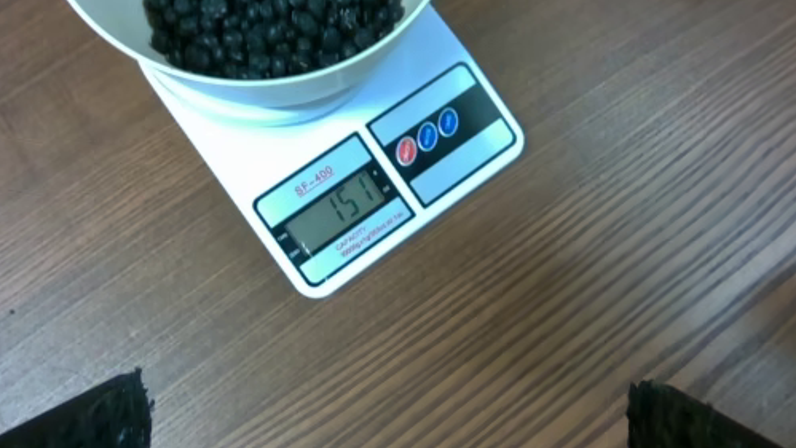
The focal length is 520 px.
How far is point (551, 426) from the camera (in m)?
0.28
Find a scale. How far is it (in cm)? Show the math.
Position in the image: (338, 182)
Opposite edges: (226, 189), (451, 31)
Span in the image = √((451 - 226)² + (189 - 31)²) = 275 px
Actual span ≈ 15.0 cm
Distance = focal length · actual span / span in the image = 520 · 15.0 / 275 = 28.4 cm
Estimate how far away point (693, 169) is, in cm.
31.5
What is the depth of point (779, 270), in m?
0.31
